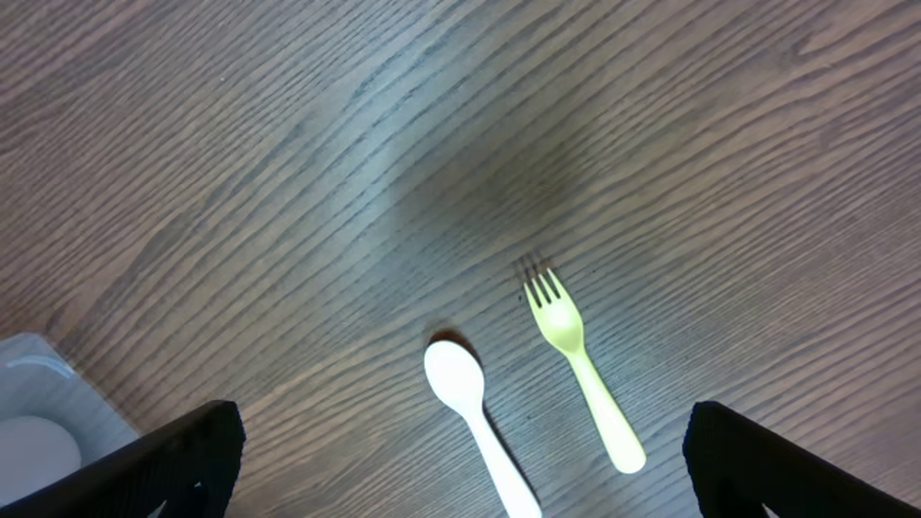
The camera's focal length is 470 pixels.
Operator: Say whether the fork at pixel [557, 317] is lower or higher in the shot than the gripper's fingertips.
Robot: The fork at pixel [557, 317] is higher in the shot.
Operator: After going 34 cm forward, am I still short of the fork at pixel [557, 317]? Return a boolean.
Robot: false
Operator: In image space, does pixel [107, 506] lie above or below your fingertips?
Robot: Pixel [107, 506] appears below the fingertips in the picture.
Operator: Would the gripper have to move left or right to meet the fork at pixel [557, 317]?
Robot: Pretty sure it's right.
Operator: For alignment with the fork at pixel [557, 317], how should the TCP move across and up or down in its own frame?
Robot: Shift 6.0 cm to the right and 7.8 cm down.
